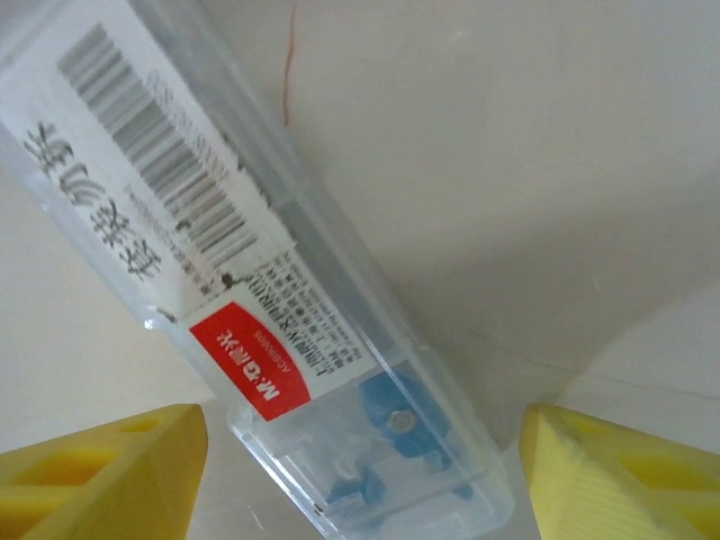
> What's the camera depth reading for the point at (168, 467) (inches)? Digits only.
3.1
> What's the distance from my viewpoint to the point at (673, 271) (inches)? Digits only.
3.3
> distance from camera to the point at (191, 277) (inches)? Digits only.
3.1
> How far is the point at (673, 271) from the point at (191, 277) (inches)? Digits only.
3.6
